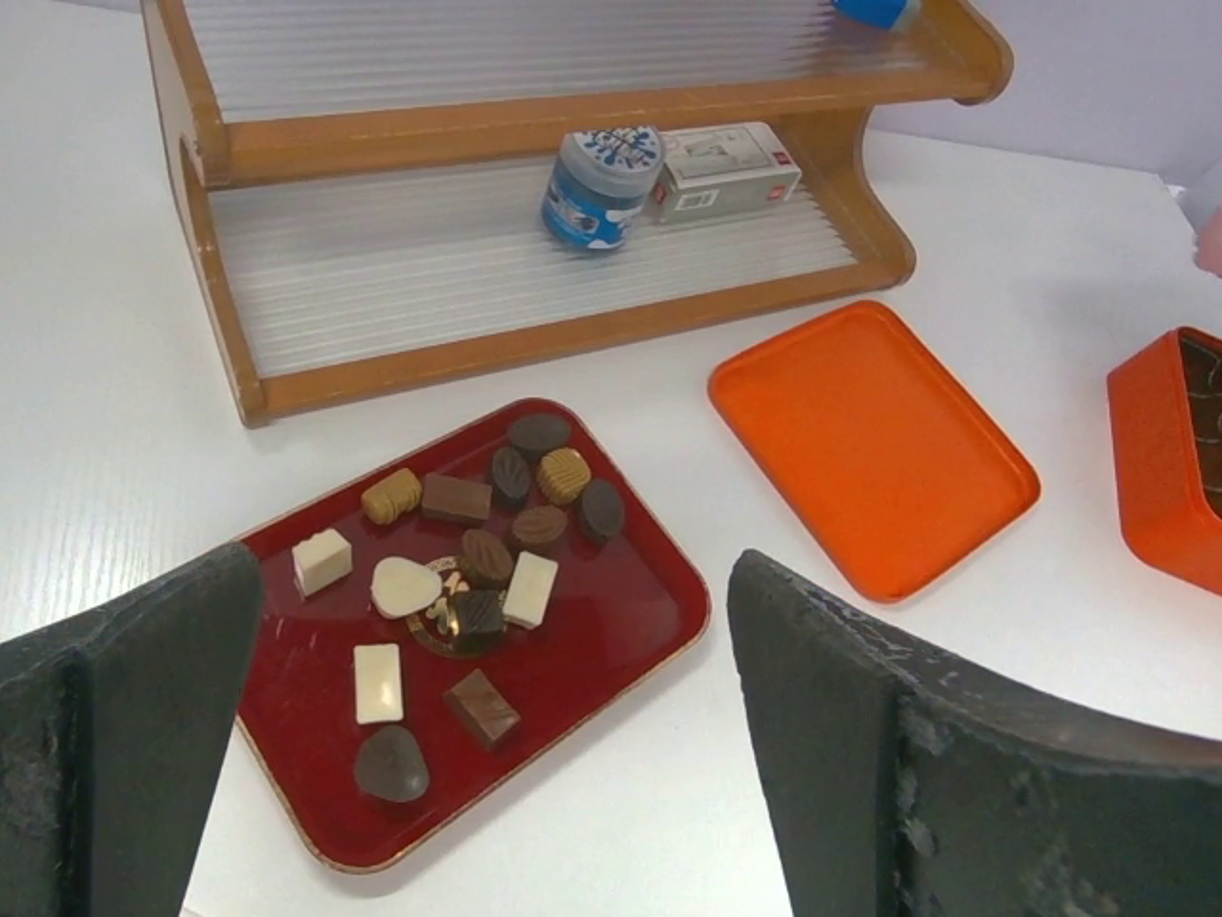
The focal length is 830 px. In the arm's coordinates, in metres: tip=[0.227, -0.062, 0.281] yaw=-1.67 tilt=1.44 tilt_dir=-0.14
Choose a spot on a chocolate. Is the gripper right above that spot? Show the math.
Chocolate: pixel (474, 698)
Spot straight below the gripper: (369, 791)
Offset right in the picture ≈ 0.045 m
Offset up in the picture ≈ 0.045 m
Picture right, in the arm's axes = (cos(yaw), sin(yaw)) = (cos(-1.67), sin(-1.67)) = (-0.099, -0.995)
Picture up, in the arm's axes = (-sin(yaw), cos(yaw)) = (0.995, -0.099)
Move = offset right × picture right + offset up × picture up = 0.045 × (-0.099, -0.995) + 0.045 × (0.995, -0.099) = (0.040, -0.049) m
New position = tip + move = (0.227, -0.062) + (0.040, -0.049) = (0.267, -0.111) m
Length of the move = √(0.040² + (-0.049)²) = 0.063 m
Lined up (within 0.02 m)? 0.063 ≥ 0.02, so no
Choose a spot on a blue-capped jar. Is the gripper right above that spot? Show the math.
Blue-capped jar: pixel (608, 163)
Spot straight below the gripper: (369, 791)
Offset right in the picture ≈ 0.101 m
Offset up in the picture ≈ 0.351 m
Picture right, in the arm's axes = (cos(yaw), sin(yaw)) = (cos(-1.67), sin(-1.67)) = (-0.099, -0.995)
Picture up, in the arm's axes = (-sin(yaw), cos(yaw)) = (0.995, -0.099)
Move = offset right × picture right + offset up × picture up = 0.101 × (-0.099, -0.995) + 0.351 × (0.995, -0.099) = (0.339, -0.135) m
New position = tip + move = (0.227, -0.062) + (0.339, -0.135) = (0.566, -0.197) m
Length of the move = √(0.339² + (-0.135)²) = 0.365 m
Lined up (within 0.02 m)? 0.365 ≥ 0.02, so no
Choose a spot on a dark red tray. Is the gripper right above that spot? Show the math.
Dark red tray: pixel (625, 619)
Spot straight below the gripper: (369, 791)
Offset right in the picture ≈ 0.128 m
Offset up in the picture ≈ 0.095 m
Picture right, in the arm's axes = (cos(yaw), sin(yaw)) = (cos(-1.67), sin(-1.67)) = (-0.099, -0.995)
Picture up, in the arm's axes = (-sin(yaw), cos(yaw)) = (0.995, -0.099)
Move = offset right × picture right + offset up × picture up = 0.128 × (-0.099, -0.995) + 0.095 × (0.995, -0.099) = (0.082, -0.137) m
New position = tip + move = (0.227, -0.062) + (0.082, -0.137) = (0.309, -0.199) m
Length of the move = √(0.082² + (-0.137)²) = 0.160 m
Lined up (within 0.02 m)? 0.160 ≥ 0.02, so no
